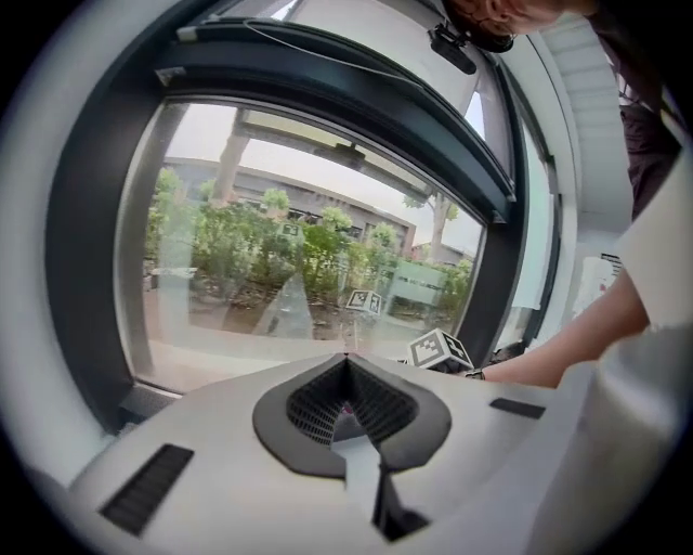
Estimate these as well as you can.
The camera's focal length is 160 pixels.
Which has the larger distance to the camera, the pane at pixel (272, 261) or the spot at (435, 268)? The spot at (435, 268)
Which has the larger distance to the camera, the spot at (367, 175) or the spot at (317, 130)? The spot at (367, 175)
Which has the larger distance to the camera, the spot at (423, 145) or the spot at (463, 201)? The spot at (463, 201)
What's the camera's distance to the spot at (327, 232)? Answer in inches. 11.7 inches
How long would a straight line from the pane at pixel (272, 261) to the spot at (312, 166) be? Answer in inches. 7.3 inches
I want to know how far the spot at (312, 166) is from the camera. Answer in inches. 10.2 inches
